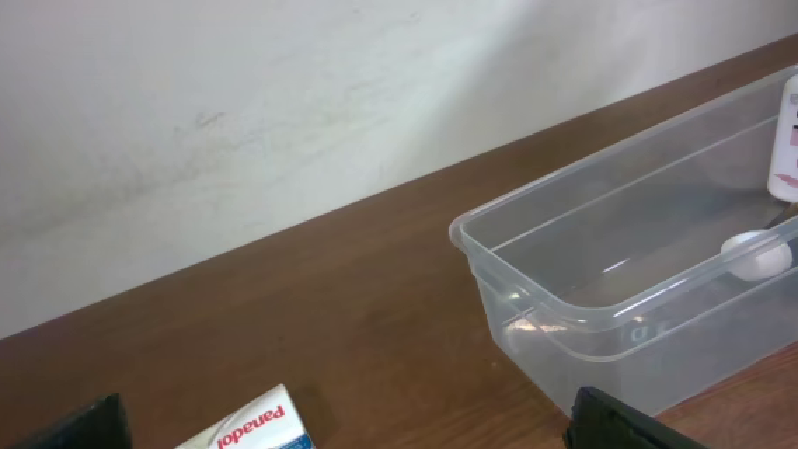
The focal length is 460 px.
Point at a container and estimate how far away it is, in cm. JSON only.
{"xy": [624, 315], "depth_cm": 19.6}
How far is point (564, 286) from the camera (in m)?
0.352
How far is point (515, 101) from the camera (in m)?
0.618
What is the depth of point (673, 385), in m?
0.241
